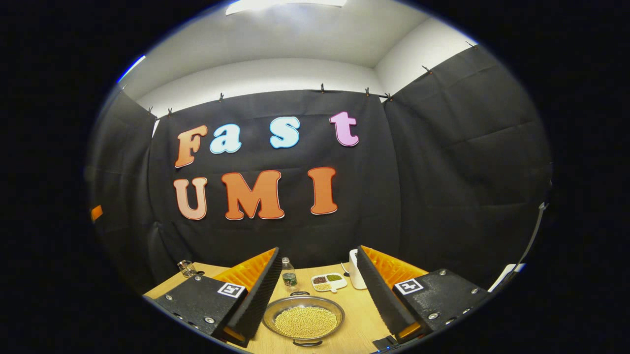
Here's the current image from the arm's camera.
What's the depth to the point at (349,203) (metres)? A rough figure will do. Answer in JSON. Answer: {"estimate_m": 0.93}
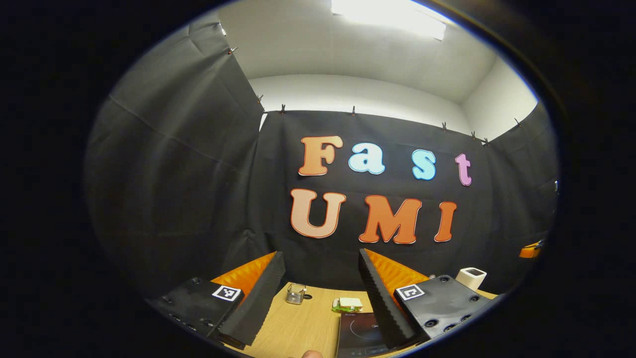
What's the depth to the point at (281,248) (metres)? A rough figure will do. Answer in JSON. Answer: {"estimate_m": 0.83}
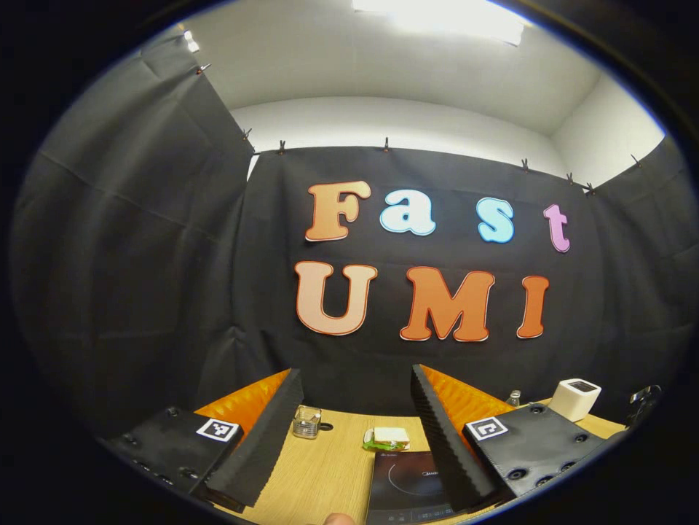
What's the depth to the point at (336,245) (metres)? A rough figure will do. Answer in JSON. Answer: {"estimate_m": 0.89}
